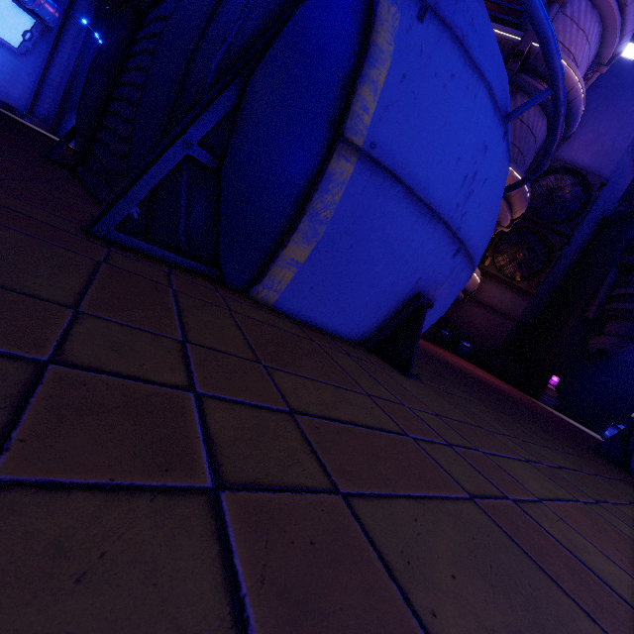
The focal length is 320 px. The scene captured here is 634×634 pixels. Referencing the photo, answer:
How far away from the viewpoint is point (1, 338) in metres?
0.93

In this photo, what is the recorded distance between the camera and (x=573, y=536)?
1.75 meters

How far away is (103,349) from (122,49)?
22.7 feet

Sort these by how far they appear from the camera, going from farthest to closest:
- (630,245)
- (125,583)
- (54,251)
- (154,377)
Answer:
(630,245), (54,251), (154,377), (125,583)

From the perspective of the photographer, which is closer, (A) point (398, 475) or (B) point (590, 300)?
(A) point (398, 475)

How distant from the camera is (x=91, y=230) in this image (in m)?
2.44

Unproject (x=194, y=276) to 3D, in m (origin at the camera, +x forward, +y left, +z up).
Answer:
(2.98, 1.15, 0.38)

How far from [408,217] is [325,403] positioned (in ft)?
7.62

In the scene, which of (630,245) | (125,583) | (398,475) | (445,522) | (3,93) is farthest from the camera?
(3,93)

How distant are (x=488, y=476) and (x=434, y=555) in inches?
47.1

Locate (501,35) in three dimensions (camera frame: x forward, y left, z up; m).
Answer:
(14.01, -8.16, 12.45)

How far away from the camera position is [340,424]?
61.7 inches

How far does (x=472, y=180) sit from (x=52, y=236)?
3873 millimetres

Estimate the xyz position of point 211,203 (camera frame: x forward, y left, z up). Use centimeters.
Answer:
(313, 104, 112)

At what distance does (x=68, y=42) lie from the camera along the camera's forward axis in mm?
19500

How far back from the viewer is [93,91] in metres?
5.48

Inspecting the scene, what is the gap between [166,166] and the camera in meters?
2.57

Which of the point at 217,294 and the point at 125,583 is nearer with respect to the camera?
the point at 125,583

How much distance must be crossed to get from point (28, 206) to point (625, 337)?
76.5 feet

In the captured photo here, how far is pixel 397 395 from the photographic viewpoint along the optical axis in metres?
2.70

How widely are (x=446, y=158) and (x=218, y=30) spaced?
7.71 ft

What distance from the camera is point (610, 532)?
2168 millimetres

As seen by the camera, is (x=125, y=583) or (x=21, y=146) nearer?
(x=125, y=583)
